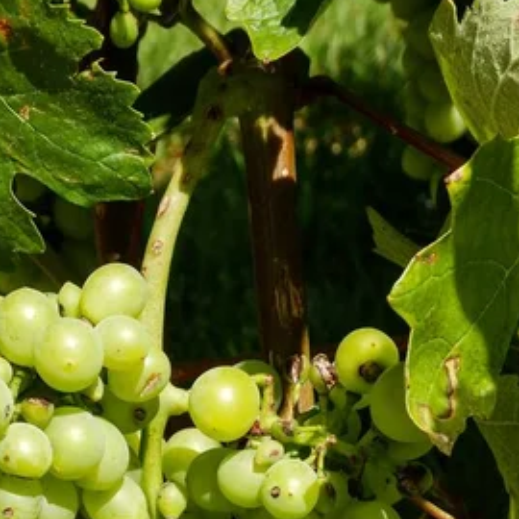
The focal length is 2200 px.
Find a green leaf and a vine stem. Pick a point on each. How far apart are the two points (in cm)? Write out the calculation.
Green leaf: pixel (471, 289), depth: about 45.9 cm
Vine stem: pixel (164, 252), depth: about 50.2 cm
Gap across the image: about 6.5 cm
Depth gap = 50.2 - 45.9 = 4.3 cm
Distance = sqrt(gap across the image^2 + depth gap^2) = sqrt(6.5^2 + 4.3^2) = 7.8 cm
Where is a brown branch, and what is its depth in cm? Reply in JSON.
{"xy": [275, 225], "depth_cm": 55.6}
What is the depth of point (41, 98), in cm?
51.3
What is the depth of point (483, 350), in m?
0.463
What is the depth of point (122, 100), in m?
0.504
